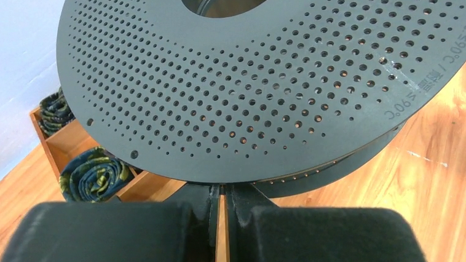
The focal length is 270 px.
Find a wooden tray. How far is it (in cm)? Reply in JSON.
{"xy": [150, 187], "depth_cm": 35.9}
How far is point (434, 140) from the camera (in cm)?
33.0
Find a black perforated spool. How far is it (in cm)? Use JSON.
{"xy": [244, 97], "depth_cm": 9.9}
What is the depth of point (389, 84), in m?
0.083
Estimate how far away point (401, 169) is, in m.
0.320
